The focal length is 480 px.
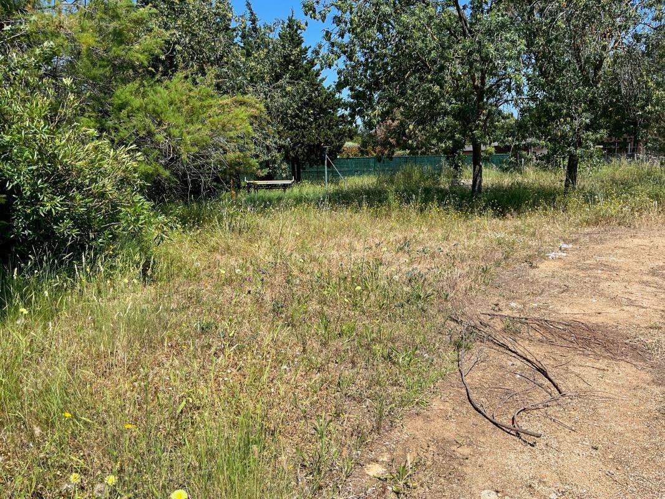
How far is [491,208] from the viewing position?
10250mm

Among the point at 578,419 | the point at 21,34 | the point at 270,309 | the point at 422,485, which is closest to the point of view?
the point at 422,485

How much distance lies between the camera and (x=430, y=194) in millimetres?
12695

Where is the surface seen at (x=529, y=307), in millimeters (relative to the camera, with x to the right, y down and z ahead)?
(2073, 608, 5051)

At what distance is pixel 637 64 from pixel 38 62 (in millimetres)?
10980

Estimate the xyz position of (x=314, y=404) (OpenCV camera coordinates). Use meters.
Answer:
(-0.12, 1.04, 3.23)

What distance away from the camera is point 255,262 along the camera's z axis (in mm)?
5973

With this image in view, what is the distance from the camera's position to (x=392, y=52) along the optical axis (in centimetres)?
994

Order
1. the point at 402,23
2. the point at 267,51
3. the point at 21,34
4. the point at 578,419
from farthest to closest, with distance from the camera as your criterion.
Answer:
the point at 267,51
the point at 402,23
the point at 21,34
the point at 578,419

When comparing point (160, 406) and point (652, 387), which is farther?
point (652, 387)

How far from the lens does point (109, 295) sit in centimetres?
427

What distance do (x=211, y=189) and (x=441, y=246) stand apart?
202 inches

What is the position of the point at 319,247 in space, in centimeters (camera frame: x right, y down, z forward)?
(-19, -3, 696)

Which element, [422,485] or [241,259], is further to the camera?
[241,259]

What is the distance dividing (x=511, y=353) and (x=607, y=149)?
16493 mm

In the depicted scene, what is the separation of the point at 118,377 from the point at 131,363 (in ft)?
0.67

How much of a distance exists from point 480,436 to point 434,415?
0.34 meters

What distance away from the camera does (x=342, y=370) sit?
11.9ft

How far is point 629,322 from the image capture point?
455cm

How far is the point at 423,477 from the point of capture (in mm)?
2635

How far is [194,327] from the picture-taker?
3975 mm

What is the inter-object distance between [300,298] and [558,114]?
297 inches

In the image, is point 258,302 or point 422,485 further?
point 258,302
